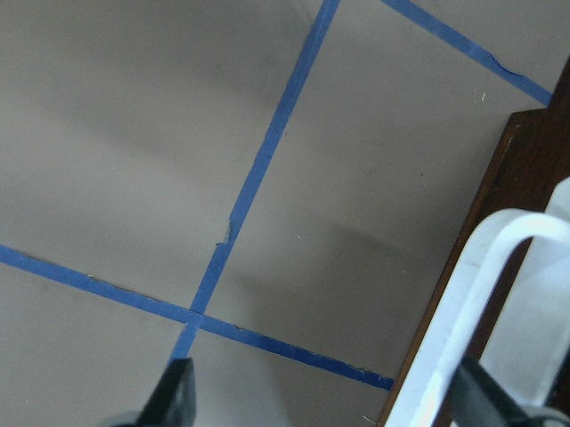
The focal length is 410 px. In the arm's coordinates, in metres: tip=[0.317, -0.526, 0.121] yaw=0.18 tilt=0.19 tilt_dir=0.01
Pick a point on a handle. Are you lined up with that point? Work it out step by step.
Handle: pixel (481, 294)
Spot straight below the gripper: (271, 277)
Offset right in the picture ~ 0.055 m
Offset up in the picture ~ 0.031 m, after correcting for the viewing angle (in raw pixels, the point is below the landing spot)
Picture right, in the arm's axes = (cos(yaw), sin(yaw)) = (cos(0.18), sin(0.18)) = (0.984, 0.179)
Picture up, in the arm's axes = (-sin(yaw), cos(yaw)) = (-0.179, 0.984)
Move = offset right * picture right + offset up * picture up = 0.055 * (0.984, 0.179) + 0.031 * (-0.179, 0.984) = (0.049, 0.040) m
Goal = tip + move = (0.317, -0.526) + (0.049, 0.040) = (0.366, -0.486) m
Distance to move = sqrt(0.049**2 + 0.040**2) = 0.063 m
Lined up (within 0.02 m)? 0.063 >= 0.02, so no
